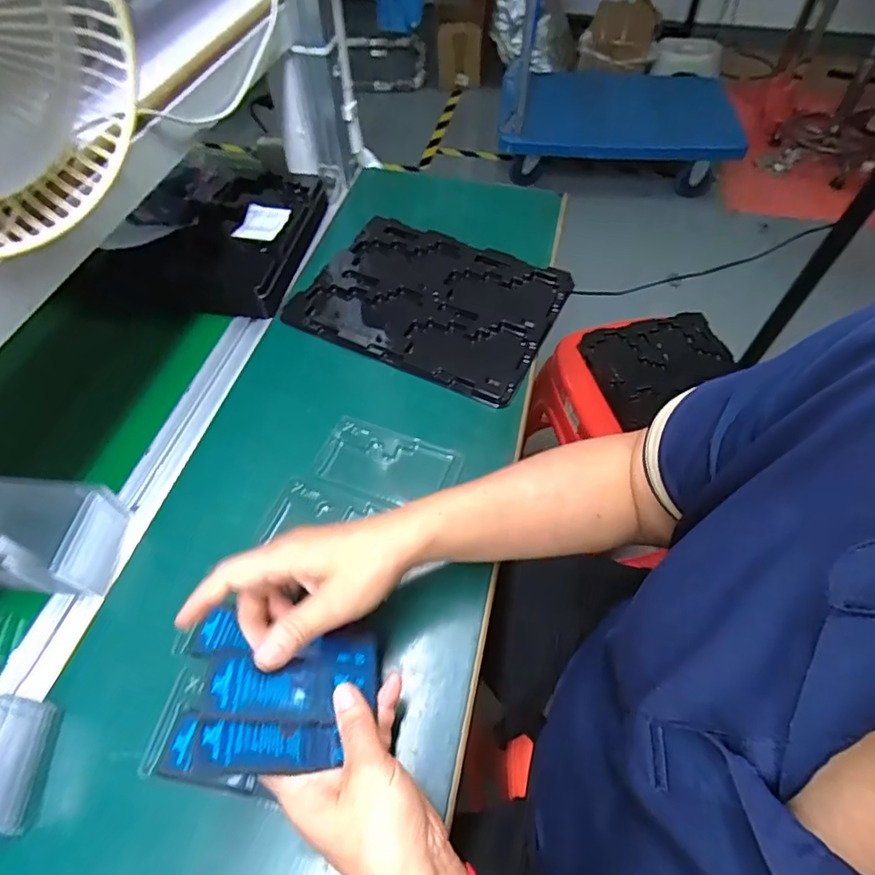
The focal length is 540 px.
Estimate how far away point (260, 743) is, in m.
0.30
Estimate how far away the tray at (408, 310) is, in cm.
62.6
